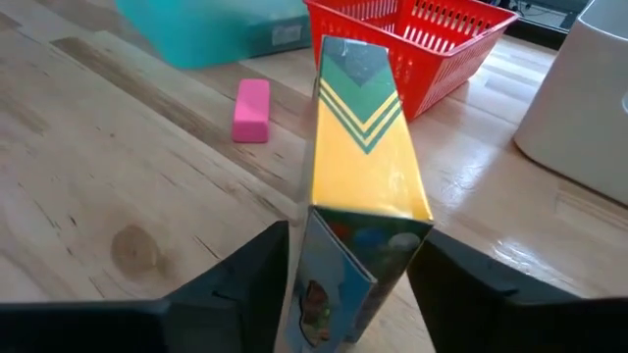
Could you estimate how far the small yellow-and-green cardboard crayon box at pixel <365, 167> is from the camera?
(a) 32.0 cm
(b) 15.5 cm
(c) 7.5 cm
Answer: c
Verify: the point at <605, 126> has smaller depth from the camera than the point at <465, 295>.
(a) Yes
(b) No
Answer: b
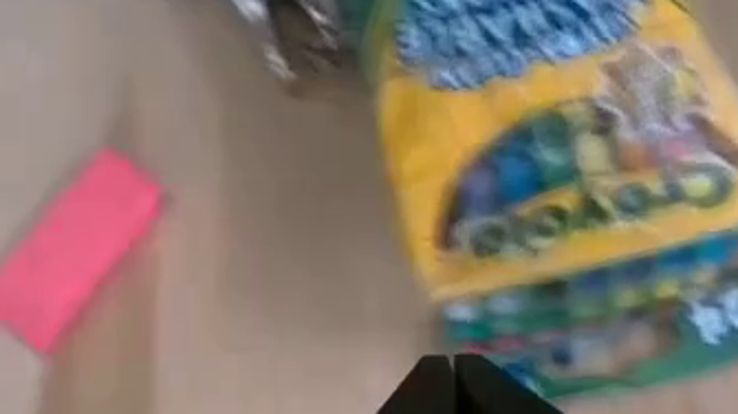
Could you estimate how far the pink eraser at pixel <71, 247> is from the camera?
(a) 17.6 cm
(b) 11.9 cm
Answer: a
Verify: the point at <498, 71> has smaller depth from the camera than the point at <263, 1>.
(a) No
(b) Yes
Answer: b
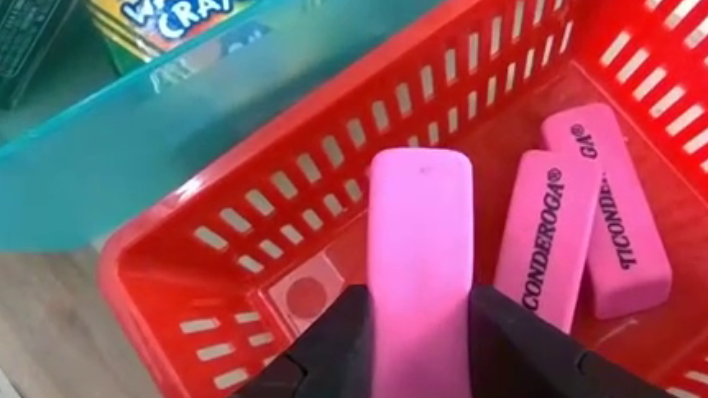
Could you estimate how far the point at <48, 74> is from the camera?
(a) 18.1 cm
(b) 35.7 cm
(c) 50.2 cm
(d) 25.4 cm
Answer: a
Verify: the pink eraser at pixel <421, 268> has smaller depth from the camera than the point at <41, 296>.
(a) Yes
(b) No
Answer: a
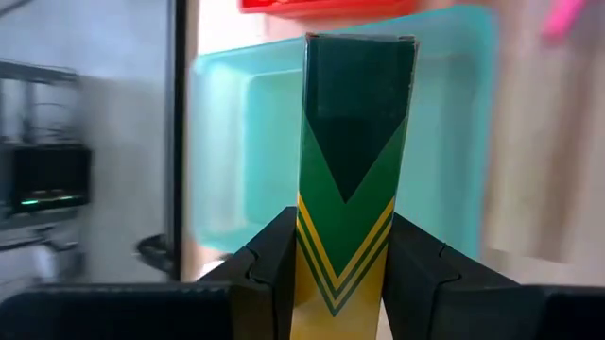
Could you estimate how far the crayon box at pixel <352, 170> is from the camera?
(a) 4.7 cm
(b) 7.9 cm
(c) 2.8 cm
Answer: b
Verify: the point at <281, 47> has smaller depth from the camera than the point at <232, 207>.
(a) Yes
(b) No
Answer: a
